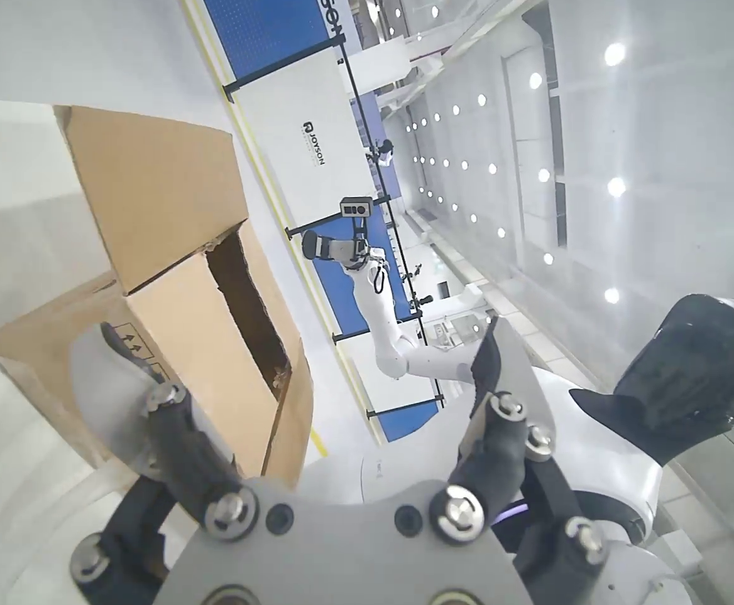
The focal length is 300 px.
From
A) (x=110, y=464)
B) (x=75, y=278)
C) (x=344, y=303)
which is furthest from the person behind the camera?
(x=344, y=303)

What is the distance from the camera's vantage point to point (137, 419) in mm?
74

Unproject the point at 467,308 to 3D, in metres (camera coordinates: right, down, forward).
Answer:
(2.341, 0.141, 7.155)

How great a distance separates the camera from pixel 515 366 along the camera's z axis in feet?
0.328

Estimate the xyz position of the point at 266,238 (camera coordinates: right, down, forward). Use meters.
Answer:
(-0.878, -0.559, 2.594)

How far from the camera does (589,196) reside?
497.7 centimetres

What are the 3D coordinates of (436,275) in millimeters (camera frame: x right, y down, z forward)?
(1727, -680, 7663)

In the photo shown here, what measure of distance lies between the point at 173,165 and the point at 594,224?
20.724 ft

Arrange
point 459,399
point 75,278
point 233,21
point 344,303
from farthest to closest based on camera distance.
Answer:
point 344,303 → point 233,21 → point 459,399 → point 75,278

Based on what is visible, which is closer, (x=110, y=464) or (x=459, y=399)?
(x=110, y=464)

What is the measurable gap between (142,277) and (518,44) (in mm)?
7191

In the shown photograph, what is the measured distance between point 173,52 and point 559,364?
7175 mm

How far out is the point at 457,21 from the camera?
524.6 cm

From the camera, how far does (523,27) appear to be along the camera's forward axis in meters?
4.936

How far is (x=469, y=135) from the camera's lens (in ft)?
23.233

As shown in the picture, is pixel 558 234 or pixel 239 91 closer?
pixel 239 91

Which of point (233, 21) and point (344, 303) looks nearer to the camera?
point (233, 21)

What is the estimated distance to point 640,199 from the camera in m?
4.268

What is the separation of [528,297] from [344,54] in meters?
6.110

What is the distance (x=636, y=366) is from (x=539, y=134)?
6.422 metres

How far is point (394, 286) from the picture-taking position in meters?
3.535

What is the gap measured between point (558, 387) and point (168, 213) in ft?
2.004

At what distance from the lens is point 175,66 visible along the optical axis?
6.058 feet
